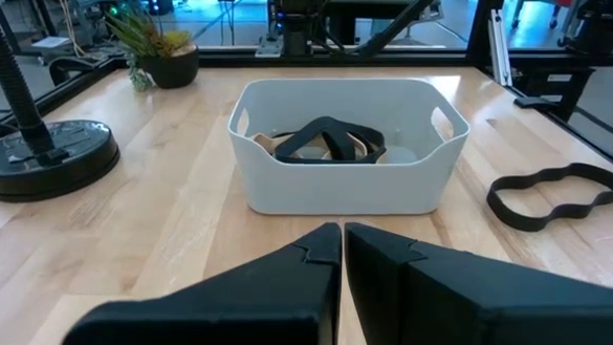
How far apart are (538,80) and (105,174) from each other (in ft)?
2.59

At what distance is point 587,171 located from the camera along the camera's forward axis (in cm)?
34.9

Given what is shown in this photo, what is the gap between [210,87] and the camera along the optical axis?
58.6 centimetres

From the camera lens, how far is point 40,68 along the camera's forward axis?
334.3 centimetres

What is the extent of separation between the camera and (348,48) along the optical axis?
2.441ft

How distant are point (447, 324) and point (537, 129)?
49.5 cm

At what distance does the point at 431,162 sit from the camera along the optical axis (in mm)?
265

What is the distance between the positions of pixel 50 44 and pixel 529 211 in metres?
4.50

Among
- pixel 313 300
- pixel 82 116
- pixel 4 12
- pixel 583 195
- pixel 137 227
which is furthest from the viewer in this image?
pixel 4 12

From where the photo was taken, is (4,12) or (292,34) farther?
(4,12)

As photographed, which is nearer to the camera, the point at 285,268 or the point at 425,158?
the point at 285,268

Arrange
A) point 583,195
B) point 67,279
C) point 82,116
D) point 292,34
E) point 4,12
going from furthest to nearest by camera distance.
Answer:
point 4,12, point 292,34, point 82,116, point 583,195, point 67,279

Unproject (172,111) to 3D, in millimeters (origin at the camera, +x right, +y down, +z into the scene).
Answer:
(-198, -90, 501)

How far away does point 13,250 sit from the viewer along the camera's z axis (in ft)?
0.89

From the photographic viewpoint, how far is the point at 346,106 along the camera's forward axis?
38.1 cm

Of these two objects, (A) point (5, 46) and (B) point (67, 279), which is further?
(A) point (5, 46)

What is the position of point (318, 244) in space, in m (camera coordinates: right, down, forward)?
(0.003, 0.017, 0.080)

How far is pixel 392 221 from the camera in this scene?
0.30 metres

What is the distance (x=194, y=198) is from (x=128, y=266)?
0.09m

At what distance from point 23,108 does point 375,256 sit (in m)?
0.43

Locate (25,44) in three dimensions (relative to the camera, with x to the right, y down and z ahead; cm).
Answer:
(-298.6, -136.0, 358.1)

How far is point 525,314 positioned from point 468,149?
1.318 ft

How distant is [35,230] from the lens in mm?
290
